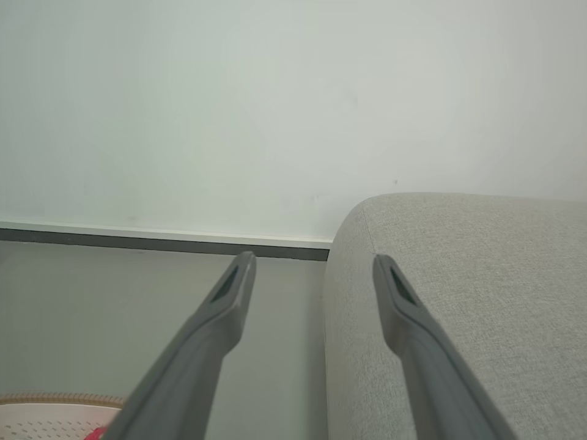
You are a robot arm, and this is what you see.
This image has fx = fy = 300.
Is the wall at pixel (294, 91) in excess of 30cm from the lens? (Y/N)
Y

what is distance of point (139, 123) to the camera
About 70.1cm.

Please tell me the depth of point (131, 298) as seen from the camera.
The depth is 72.0cm.

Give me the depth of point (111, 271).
Maybe 80.2cm.

